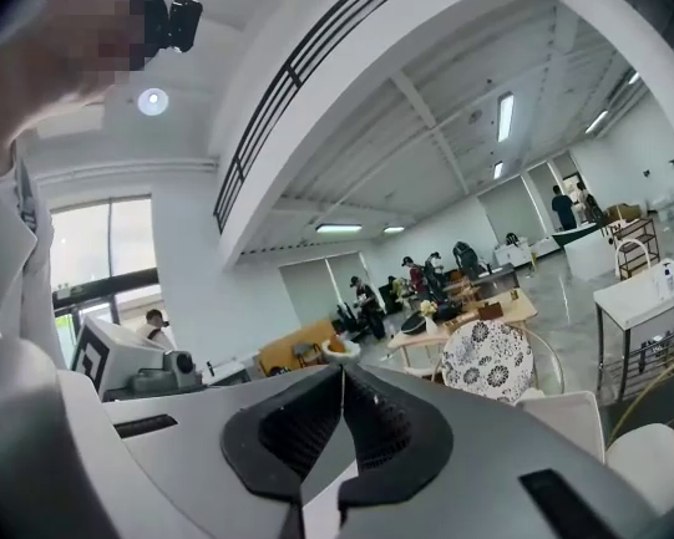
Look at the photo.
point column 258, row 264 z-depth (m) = 3.91
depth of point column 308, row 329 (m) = 3.90
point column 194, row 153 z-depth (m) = 3.18
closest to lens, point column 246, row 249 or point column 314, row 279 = point column 246, row 249
